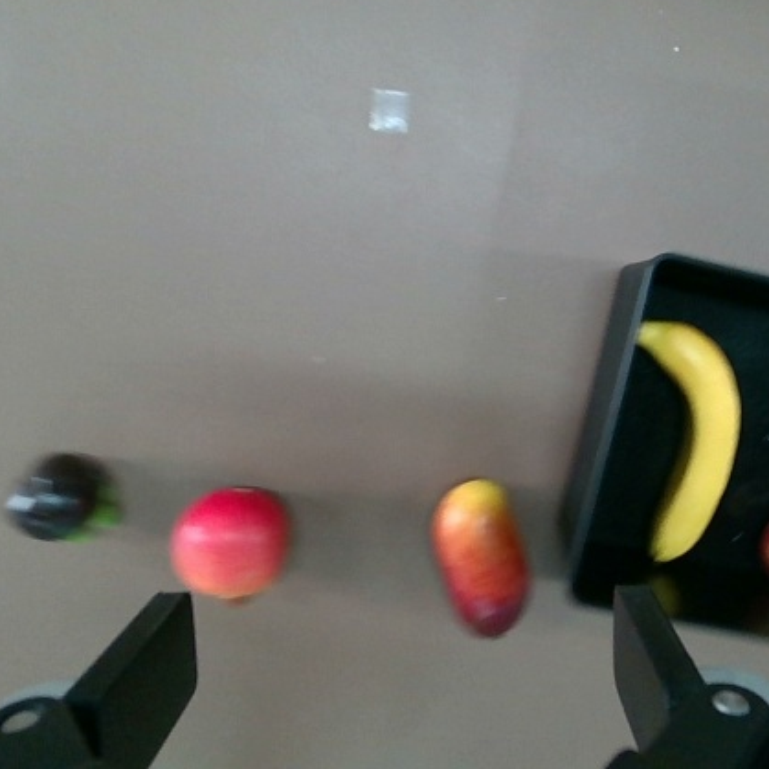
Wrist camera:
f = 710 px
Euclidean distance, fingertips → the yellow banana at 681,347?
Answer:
402 millimetres, roughly.
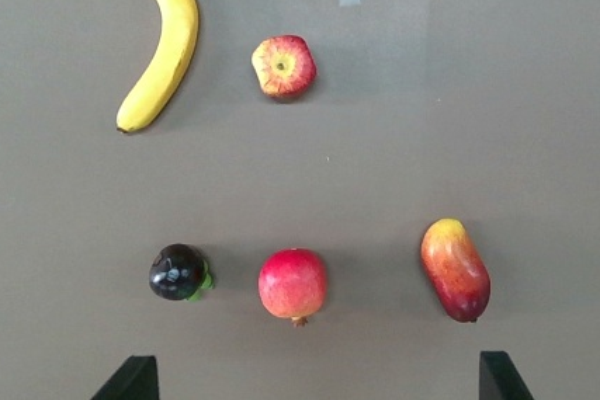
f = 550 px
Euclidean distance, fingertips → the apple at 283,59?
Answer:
441 millimetres, roughly.
